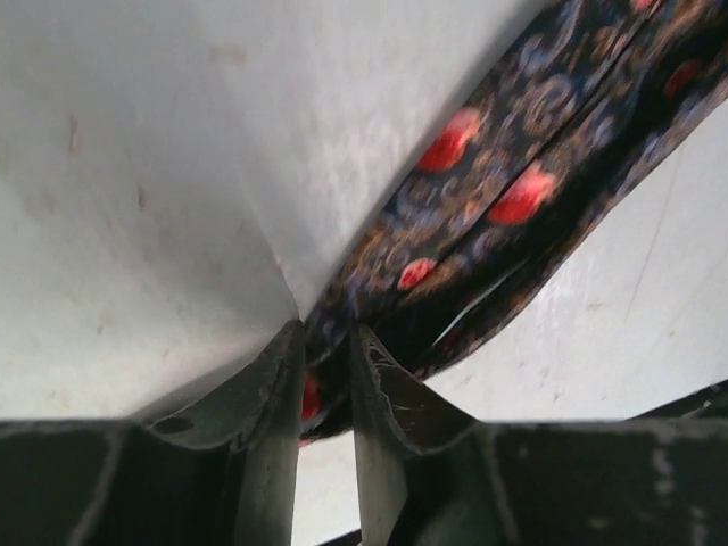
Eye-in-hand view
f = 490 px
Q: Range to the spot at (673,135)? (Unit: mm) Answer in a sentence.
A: The distance from the camera to the spot at (673,135) is 137 millimeters.
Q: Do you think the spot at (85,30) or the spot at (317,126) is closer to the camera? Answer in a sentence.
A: When the spot at (85,30) and the spot at (317,126) are compared by distance to the camera, the closer is the spot at (85,30).
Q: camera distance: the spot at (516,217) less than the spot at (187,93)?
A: No.
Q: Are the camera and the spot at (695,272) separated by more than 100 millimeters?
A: Yes.
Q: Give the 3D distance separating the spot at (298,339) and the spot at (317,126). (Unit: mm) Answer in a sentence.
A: The spot at (298,339) and the spot at (317,126) sit about 63 millimeters from each other.
